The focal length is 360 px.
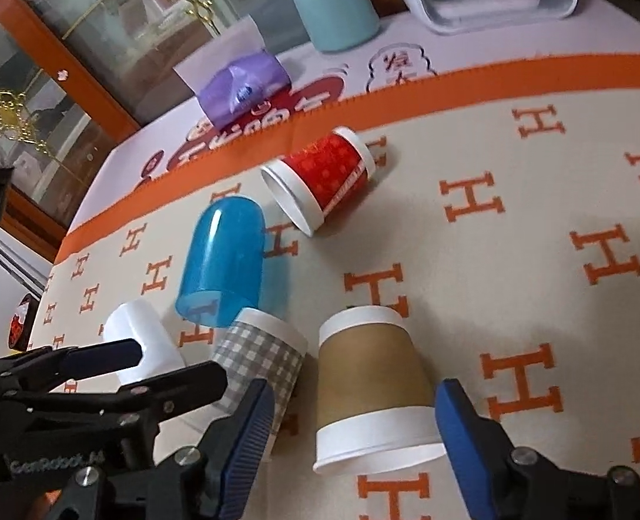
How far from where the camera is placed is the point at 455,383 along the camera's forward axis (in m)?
0.11

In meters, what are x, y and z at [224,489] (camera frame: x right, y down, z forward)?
(-0.023, 0.052, 0.069)

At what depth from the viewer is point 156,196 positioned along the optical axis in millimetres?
503

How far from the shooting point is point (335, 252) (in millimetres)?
293

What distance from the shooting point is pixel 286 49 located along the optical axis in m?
0.64

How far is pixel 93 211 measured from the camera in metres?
0.63

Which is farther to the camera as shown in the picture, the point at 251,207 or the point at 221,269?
the point at 251,207

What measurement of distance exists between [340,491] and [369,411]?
3.46 inches

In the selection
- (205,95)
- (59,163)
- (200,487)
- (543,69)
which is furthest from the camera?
(59,163)

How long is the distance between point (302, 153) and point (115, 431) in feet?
0.78

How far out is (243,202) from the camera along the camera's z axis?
30.6 centimetres

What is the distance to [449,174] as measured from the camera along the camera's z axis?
284 millimetres

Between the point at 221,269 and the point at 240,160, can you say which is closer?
the point at 221,269

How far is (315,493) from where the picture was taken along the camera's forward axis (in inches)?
7.85

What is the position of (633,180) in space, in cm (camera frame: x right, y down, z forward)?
(24.8, -7.3, 20.2)

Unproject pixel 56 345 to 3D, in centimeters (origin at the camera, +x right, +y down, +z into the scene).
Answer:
(-43.6, 12.5, 45.9)

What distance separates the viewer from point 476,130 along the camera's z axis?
0.30m

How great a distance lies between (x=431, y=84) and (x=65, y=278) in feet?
2.19

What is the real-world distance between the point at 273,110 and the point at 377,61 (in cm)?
15.8

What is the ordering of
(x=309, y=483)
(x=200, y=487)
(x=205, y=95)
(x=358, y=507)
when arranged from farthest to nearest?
(x=205, y=95), (x=309, y=483), (x=358, y=507), (x=200, y=487)

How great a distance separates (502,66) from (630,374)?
0.35m

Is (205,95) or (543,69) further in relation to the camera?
(205,95)

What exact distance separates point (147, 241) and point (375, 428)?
40.9cm
